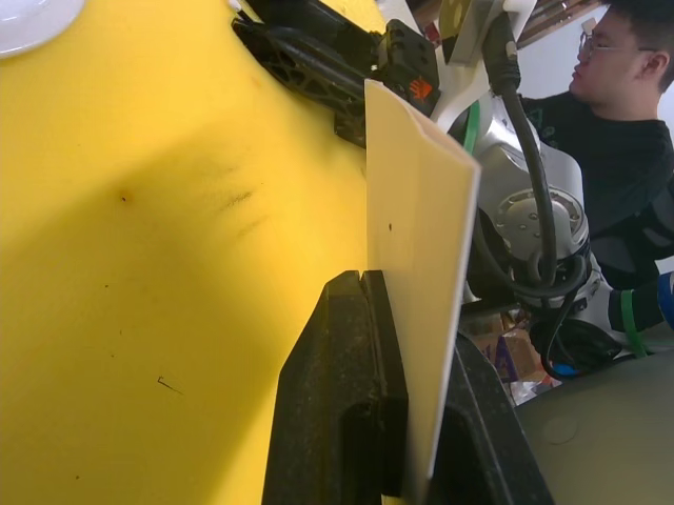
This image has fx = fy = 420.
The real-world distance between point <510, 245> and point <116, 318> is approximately 24.4 cm.
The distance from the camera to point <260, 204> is 15.6 cm.
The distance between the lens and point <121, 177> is 11.2 cm.
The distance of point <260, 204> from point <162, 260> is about 5.1 cm.
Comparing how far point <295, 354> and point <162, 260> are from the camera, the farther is point <162, 260>.
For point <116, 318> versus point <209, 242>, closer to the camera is point <116, 318>.
